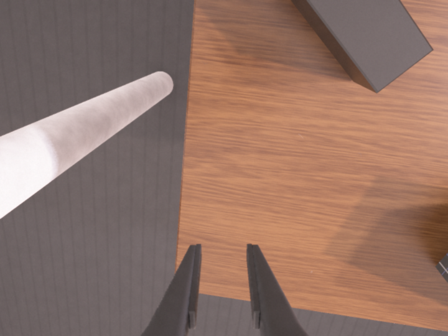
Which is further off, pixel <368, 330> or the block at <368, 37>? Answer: pixel <368, 330>
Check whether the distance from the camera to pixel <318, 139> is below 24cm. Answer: no
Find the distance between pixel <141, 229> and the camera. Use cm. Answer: 145.3cm
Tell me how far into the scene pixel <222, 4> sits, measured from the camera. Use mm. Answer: 266mm
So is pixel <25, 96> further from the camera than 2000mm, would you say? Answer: no
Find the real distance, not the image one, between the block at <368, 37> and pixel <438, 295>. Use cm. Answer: 30.3cm
